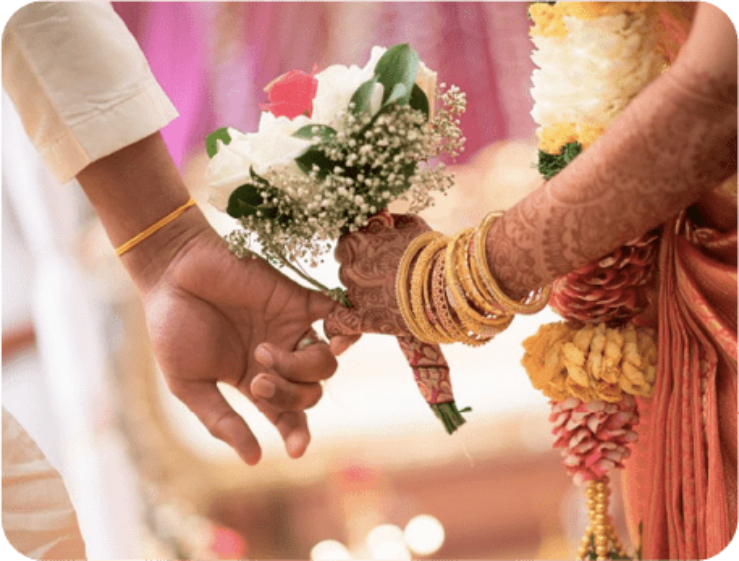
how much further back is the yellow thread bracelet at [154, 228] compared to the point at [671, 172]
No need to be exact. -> About 213 millimeters
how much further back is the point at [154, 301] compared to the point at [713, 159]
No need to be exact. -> About 216 millimeters
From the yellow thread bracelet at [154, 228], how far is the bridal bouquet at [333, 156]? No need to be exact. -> About 179 millimeters
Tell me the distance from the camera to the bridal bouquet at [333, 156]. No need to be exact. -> About 799 millimeters
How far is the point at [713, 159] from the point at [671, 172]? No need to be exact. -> About 24 millimeters
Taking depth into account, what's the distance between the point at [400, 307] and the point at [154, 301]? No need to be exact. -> About 208 millimeters
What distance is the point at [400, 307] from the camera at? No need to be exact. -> About 802 millimeters
